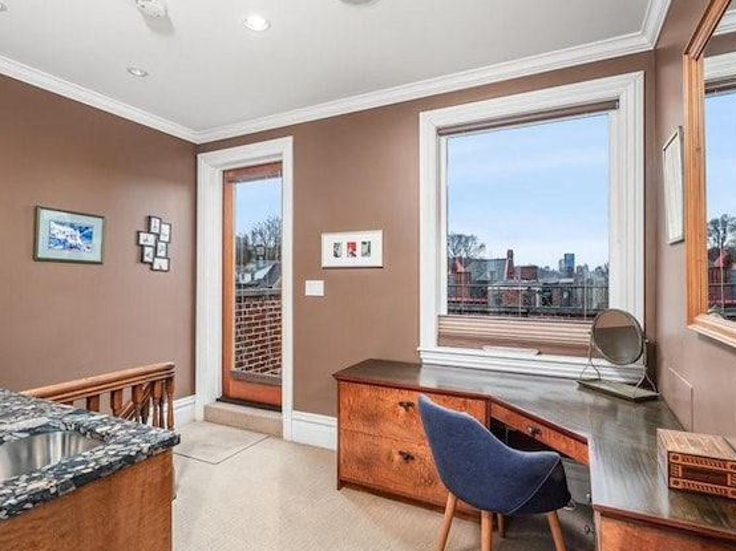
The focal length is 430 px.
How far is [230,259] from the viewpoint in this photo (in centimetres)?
399

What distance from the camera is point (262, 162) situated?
12.3 feet

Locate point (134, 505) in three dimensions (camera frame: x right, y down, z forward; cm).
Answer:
(-58, 57, 105)

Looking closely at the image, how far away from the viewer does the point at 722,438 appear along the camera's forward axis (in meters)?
1.32

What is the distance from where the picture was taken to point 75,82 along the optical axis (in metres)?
2.84

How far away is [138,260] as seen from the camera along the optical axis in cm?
340

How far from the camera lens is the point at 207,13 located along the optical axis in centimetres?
211

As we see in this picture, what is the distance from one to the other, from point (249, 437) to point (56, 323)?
1638mm

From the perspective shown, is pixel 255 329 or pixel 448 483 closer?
pixel 448 483

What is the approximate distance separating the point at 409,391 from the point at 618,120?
1921mm

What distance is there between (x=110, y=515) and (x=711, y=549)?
4.72ft

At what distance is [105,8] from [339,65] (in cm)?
127

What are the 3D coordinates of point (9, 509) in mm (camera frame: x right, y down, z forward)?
(-692, 451, 801)

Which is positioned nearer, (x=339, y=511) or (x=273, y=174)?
(x=339, y=511)

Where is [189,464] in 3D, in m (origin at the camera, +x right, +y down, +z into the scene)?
(-1.24, 1.31, 2.94)

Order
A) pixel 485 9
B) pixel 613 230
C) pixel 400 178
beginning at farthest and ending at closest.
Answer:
pixel 400 178 > pixel 613 230 > pixel 485 9

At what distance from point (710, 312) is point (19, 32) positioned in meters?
3.40

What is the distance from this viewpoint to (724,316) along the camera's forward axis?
4.26 feet

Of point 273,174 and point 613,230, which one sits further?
point 273,174

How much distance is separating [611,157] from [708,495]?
1878mm

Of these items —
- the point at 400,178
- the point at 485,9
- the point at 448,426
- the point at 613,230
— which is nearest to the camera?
the point at 448,426

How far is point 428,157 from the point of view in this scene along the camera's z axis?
2.95 metres

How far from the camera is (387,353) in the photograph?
3068mm
